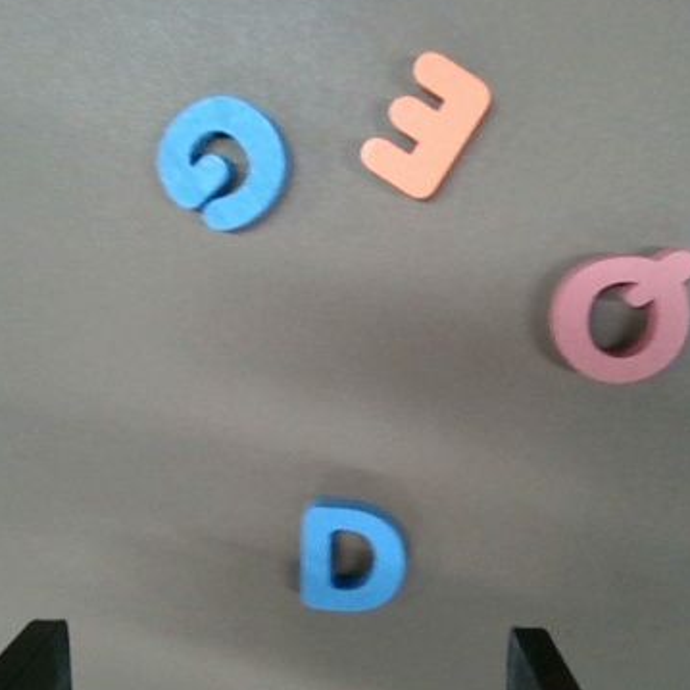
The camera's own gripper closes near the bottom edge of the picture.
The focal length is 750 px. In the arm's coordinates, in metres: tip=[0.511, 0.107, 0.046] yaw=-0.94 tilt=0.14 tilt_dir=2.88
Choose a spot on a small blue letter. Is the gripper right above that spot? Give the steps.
Small blue letter: pixel (323, 591)
Where the gripper would land: (316, 573)
Gap right in the picture ≈ 0.001 m
Gap up in the picture ≈ -0.006 m
Picture right, in the arm's axes = (cos(yaw), sin(yaw)) = (cos(-0.94), sin(-0.94)) = (0.590, -0.808)
Picture up, in the arm's axes = (-sin(yaw), cos(yaw)) = (0.808, 0.590)
Move = gap right * picture right + gap up * picture up = 0.001 * (0.590, -0.808) + (-0.006) * (0.808, 0.590) = (-0.004, -0.004) m
New position = tip + move = (0.511, 0.107) + (-0.004, -0.004) = (0.507, 0.103) m
Distance to move = sqrt((-0.004)^2 + (-0.004)^2) = 0.006 m
Lined up (within 0.02 m)? 0.006 < 0.02, so yes
